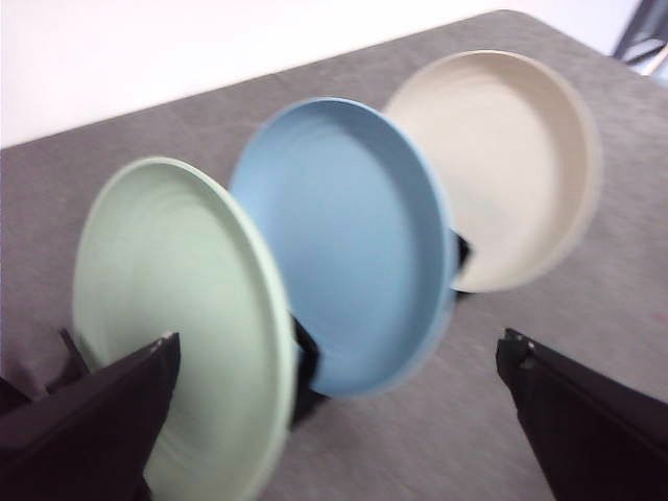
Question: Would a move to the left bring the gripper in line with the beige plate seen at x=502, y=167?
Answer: nope

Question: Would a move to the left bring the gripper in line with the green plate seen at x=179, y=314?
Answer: yep

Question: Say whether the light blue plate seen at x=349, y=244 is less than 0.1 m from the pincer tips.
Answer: nope

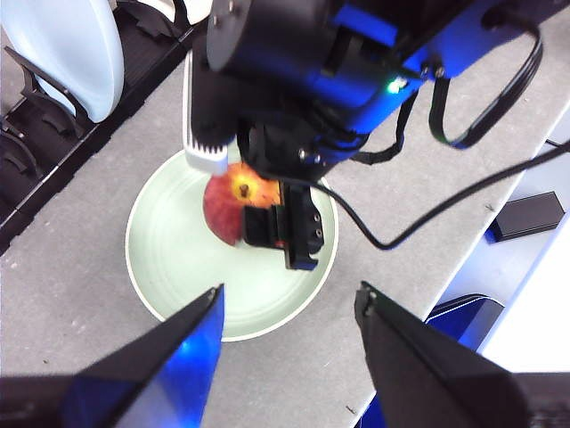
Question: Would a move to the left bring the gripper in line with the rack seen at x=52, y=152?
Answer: yep

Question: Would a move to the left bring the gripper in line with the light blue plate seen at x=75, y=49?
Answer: yep

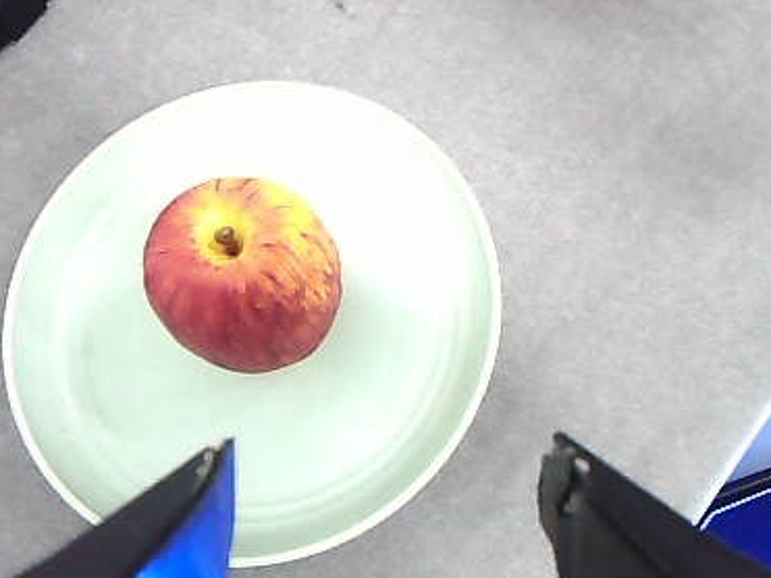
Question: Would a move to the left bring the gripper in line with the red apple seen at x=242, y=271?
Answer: yep

